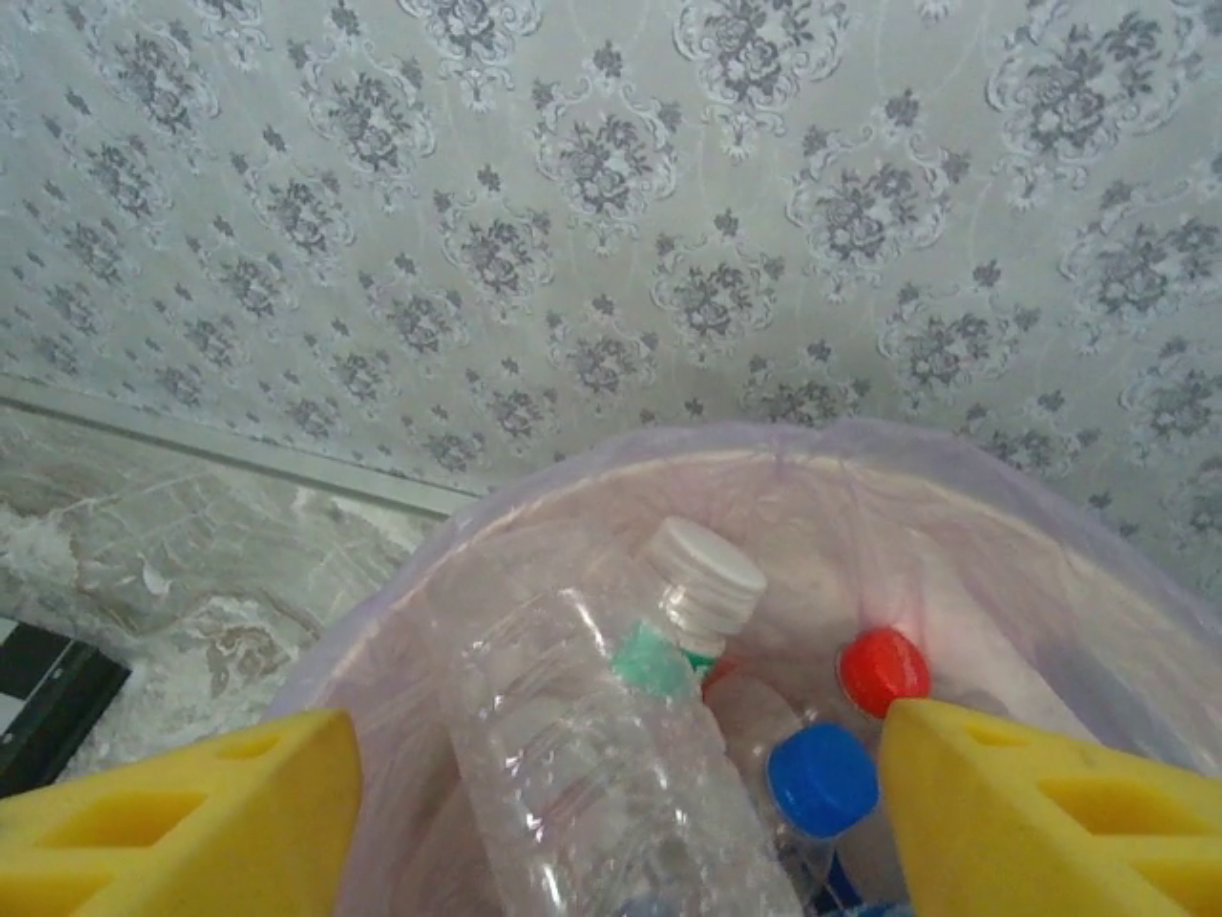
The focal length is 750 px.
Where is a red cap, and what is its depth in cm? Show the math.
Pixel: (883, 671)
Edges: (842, 688), (920, 652)
Apparent span = sqrt((920 - 842)^2 + (688 - 652)^2) = 86 px
True span ≈ 3.2 cm
Distance from the camera = focal length * true span / apparent span = 750 * 3.2 / 86 = 27.9 cm
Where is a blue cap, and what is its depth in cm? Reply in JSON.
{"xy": [821, 780], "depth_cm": 23.2}
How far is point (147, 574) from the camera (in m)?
0.529
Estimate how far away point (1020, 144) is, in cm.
27.8
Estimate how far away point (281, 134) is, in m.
0.369
